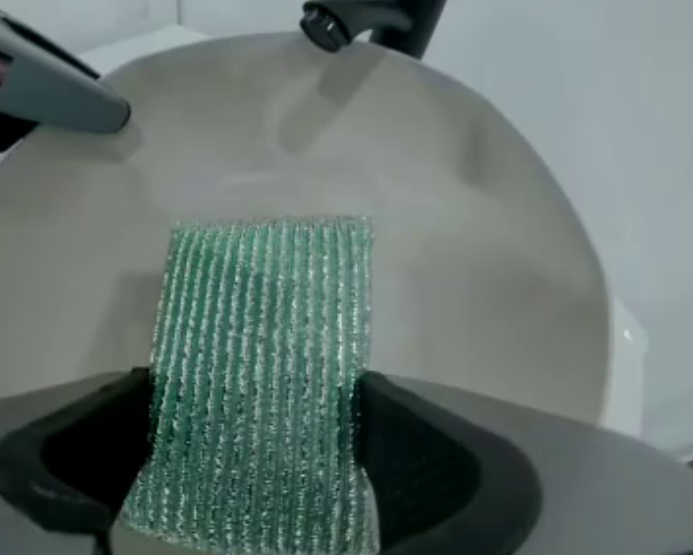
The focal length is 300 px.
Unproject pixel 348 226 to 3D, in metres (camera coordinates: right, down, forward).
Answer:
(0.001, -0.018, 0.104)

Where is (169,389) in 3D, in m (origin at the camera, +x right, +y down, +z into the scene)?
(-0.052, 0.037, 0.079)

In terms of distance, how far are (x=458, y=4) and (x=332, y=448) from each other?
31.6 centimetres

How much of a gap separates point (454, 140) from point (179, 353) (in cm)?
17.8

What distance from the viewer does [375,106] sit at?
0.170m

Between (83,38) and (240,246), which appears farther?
(83,38)

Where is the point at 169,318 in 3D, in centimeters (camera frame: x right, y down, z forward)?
(-5.6, 1.5, 8.6)

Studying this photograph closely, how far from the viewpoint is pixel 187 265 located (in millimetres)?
89

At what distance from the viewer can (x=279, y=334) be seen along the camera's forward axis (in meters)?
0.089

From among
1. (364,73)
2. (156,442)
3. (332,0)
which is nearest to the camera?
(156,442)

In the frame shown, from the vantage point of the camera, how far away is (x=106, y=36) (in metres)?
0.232

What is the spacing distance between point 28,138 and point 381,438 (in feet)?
0.635

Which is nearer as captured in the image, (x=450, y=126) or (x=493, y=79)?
(x=450, y=126)

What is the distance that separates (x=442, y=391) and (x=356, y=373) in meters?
0.025

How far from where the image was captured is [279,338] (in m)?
0.089

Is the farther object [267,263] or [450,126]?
[450,126]

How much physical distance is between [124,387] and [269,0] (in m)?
0.412

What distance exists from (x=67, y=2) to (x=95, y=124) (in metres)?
0.329

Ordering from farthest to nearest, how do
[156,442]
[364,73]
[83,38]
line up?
1. [83,38]
2. [364,73]
3. [156,442]

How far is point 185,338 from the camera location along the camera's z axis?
85 mm

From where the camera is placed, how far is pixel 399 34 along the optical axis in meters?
0.147

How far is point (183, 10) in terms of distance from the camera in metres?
0.295

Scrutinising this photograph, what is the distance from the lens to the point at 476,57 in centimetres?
22.2
